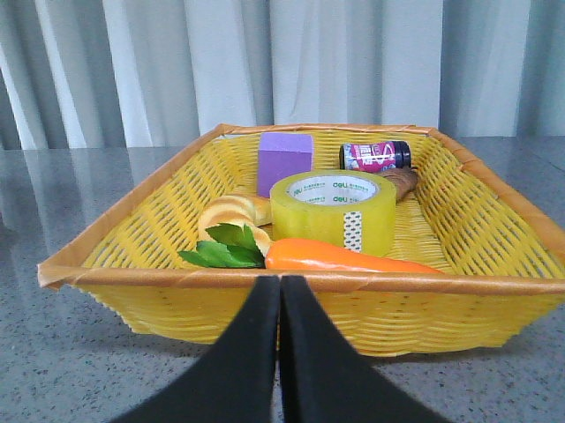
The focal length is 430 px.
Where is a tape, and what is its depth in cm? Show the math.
Location: (338, 207)
Opposite edges: (270, 198), (394, 217)
Size in pixels = sqrt((394 - 270)^2 + (217 - 198)^2) = 125 px
Real size: about 10.4 cm
Depth = focal length * real size / size in pixels = 430 * 10.4 / 125 = 35.8 cm
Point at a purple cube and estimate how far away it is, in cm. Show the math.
Location: (285, 153)
Opposite edges: (258, 164), (311, 166)
Size in pixels = sqrt((311 - 258)^2 + (166 - 164)^2) = 53 px
Real size: about 5.9 cm
Depth = focal length * real size / size in pixels = 430 * 5.9 / 53 = 47.9 cm
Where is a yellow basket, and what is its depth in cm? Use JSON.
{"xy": [465, 225], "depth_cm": 35.7}
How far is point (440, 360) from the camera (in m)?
0.269
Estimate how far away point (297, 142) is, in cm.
49.0
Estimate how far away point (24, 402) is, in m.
0.252
